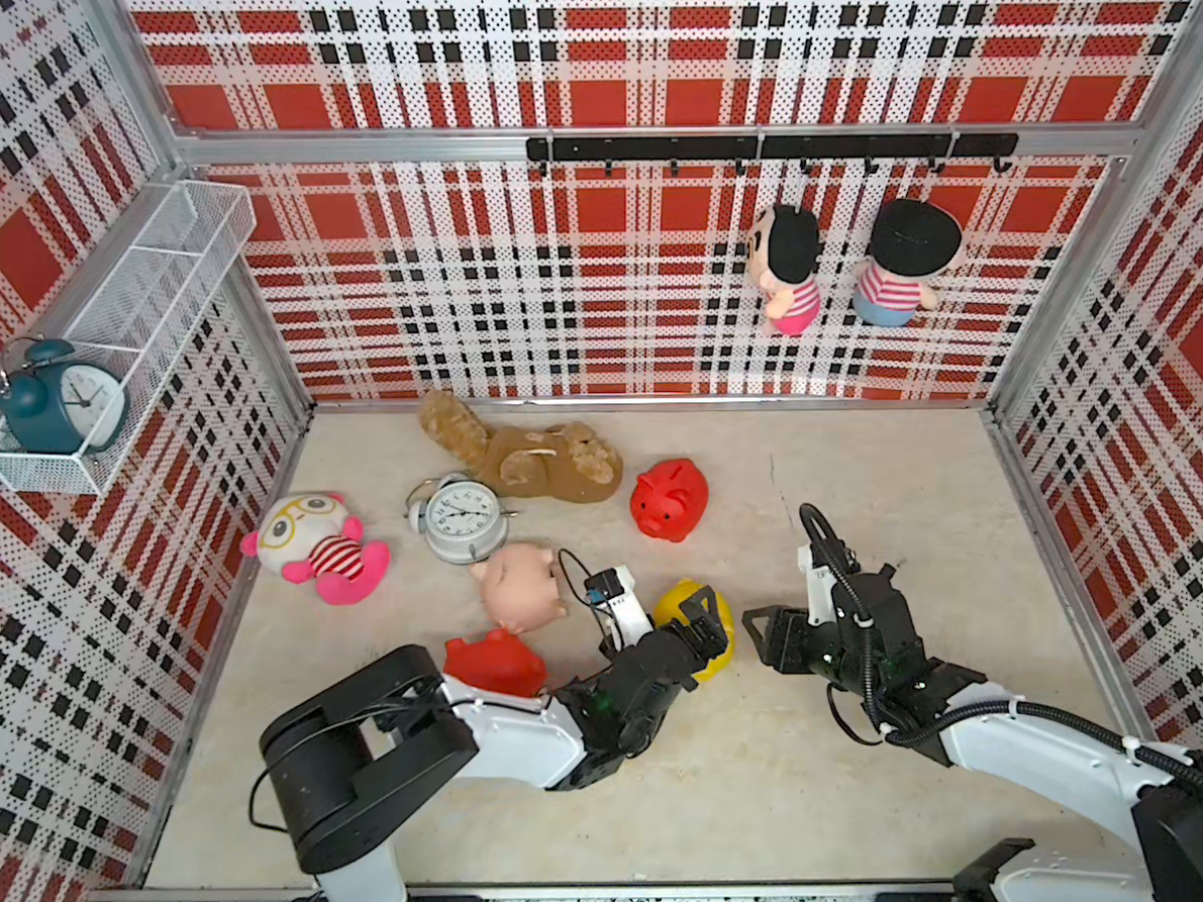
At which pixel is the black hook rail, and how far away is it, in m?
(935, 146), 0.905 m
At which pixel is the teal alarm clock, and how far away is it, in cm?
(54, 402), 62.3 cm
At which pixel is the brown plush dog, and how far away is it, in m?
(563, 462), 1.040 m
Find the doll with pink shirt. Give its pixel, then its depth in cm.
(783, 240), 94.4 cm
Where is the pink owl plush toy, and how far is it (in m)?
(309, 532), 0.991 m
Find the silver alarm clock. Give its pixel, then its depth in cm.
(460, 517), 104.7 cm
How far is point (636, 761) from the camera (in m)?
0.87
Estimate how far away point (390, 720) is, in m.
0.53
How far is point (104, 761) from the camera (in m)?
0.81
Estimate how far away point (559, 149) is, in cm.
90.7
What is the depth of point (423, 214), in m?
1.01
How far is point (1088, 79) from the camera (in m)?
0.87
